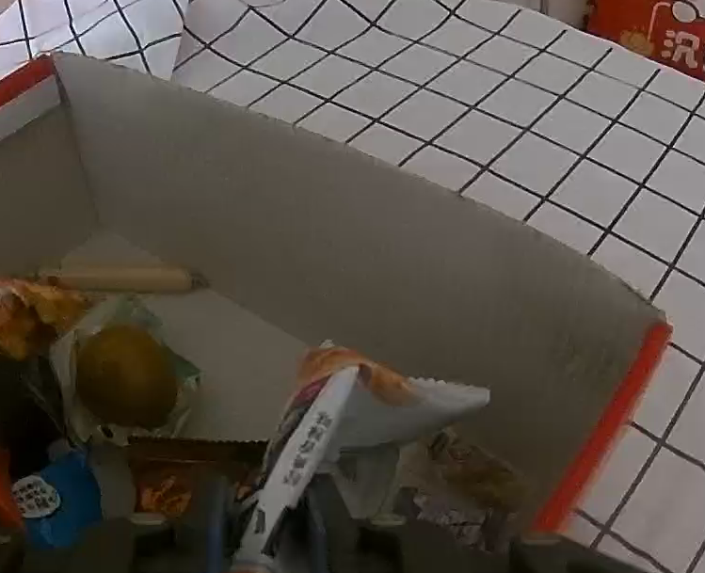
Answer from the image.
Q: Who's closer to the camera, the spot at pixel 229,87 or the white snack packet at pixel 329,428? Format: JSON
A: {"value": "white snack packet at pixel 329,428"}
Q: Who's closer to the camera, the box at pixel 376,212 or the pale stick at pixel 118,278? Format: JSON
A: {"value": "box"}
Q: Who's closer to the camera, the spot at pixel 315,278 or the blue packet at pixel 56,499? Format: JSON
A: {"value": "blue packet at pixel 56,499"}
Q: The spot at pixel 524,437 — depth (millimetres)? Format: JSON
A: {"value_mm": 238}
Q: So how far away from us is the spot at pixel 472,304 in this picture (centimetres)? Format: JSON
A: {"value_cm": 21.9}
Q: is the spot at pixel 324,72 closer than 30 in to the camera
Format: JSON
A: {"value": true}
